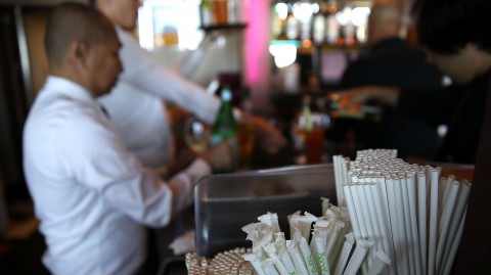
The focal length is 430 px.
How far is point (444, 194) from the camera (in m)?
0.613
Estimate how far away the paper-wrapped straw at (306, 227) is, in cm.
58.9
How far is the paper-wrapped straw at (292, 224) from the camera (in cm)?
59.8
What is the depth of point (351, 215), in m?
0.573
